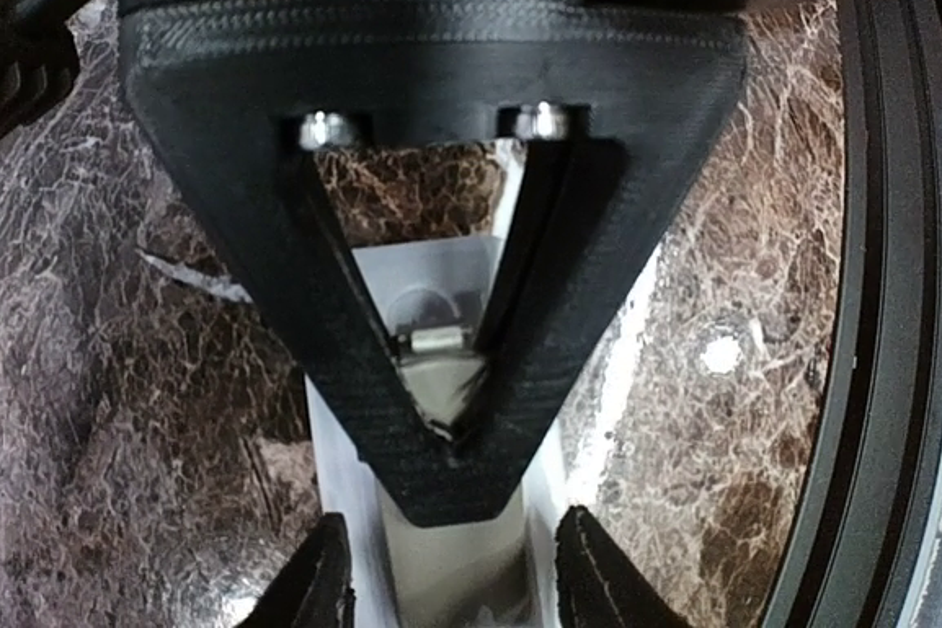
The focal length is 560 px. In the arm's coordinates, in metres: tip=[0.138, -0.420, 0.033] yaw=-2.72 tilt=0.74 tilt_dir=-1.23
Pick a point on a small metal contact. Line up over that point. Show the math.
Small metal contact: pixel (433, 335)
Going straight down, the gripper lands at: (456, 535)
Offset right in the picture ≈ -0.005 m
Offset up in the picture ≈ 0.034 m
Picture right, in the arm's axes = (cos(yaw), sin(yaw)) = (cos(-2.72), sin(-2.72)) = (-0.912, -0.409)
Picture up, in the arm's axes = (-sin(yaw), cos(yaw)) = (0.409, -0.912)
Move = offset right * picture right + offset up * picture up = -0.005 * (-0.912, -0.409) + 0.034 * (0.409, -0.912) = (0.018, -0.029) m
Target = tip + move = (0.138, -0.420) + (0.018, -0.029) = (0.156, -0.449) m
Distance to move = sqrt(0.018^2 + (-0.029)^2) = 0.034 m
Already lined up (within 0.02 m)? 0.034 >= 0.02, so no
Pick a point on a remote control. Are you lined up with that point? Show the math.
Remote control: pixel (425, 273)
Going straight down, the gripper lands at: (456, 535)
Offset right in the picture ≈ -0.005 m
Offset up in the picture ≈ 0.053 m
Picture right, in the arm's axes = (cos(yaw), sin(yaw)) = (cos(-2.72), sin(-2.72)) = (-0.912, -0.409)
Picture up, in the arm's axes = (-sin(yaw), cos(yaw)) = (0.409, -0.912)
Move = offset right * picture right + offset up * picture up = -0.005 * (-0.912, -0.409) + 0.053 * (0.409, -0.912) = (0.026, -0.046) m
Target = tip + move = (0.138, -0.420) + (0.026, -0.046) = (0.164, -0.466) m
Distance to move = sqrt(0.026^2 + (-0.046)^2) = 0.053 m
Lined up (within 0.02 m)? 0.053 >= 0.02, so no
